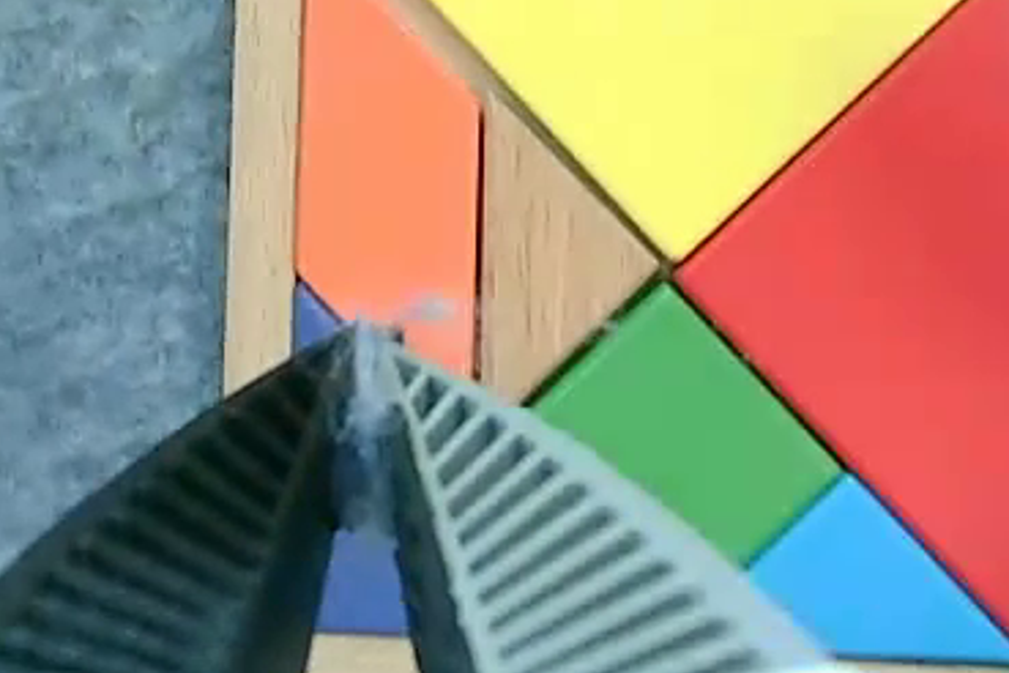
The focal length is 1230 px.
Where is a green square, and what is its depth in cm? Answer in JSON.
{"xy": [679, 428], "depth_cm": 17.0}
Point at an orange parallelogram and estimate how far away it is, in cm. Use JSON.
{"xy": [386, 154], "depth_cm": 17.7}
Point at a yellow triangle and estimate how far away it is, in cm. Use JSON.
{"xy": [690, 17], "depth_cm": 17.3}
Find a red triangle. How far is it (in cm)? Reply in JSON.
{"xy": [909, 264], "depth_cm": 17.0}
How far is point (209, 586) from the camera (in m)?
0.091
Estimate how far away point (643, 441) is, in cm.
17.1
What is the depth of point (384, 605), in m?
0.171
